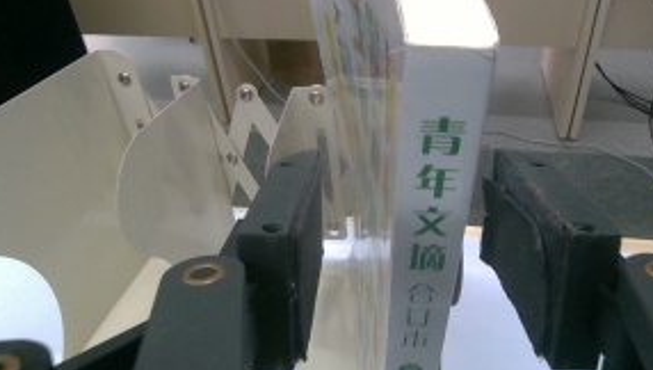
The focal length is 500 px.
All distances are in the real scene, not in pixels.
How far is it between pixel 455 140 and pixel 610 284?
0.03 m

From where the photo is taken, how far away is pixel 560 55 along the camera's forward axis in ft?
5.27

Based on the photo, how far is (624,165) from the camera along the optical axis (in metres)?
1.47

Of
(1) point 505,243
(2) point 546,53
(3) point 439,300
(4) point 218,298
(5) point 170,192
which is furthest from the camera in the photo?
(2) point 546,53

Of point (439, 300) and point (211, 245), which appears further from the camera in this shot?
point (211, 245)

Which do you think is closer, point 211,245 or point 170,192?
point 170,192

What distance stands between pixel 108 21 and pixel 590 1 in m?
1.52

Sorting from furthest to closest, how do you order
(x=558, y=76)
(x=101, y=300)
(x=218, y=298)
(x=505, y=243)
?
1. (x=558, y=76)
2. (x=101, y=300)
3. (x=505, y=243)
4. (x=218, y=298)

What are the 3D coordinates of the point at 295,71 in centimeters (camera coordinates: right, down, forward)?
(-11.9, -45.3, 197.9)

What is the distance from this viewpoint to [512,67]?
2018mm

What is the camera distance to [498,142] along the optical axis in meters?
1.62

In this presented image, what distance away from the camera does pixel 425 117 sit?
0.08 meters

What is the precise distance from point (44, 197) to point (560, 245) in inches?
12.65

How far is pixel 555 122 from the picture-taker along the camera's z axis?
5.401 ft

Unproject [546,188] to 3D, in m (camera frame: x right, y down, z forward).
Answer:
(0.037, 0.001, 0.080)

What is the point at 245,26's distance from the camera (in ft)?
5.28

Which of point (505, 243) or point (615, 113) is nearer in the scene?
point (505, 243)

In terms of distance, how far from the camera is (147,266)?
41.6cm

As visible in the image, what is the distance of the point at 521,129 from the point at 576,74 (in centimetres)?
27.1

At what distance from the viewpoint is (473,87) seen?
0.07 m

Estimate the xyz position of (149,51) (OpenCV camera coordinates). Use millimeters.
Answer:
(-819, -625, 2341)

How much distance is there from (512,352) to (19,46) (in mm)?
1466

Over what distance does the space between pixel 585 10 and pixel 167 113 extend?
140.0 centimetres
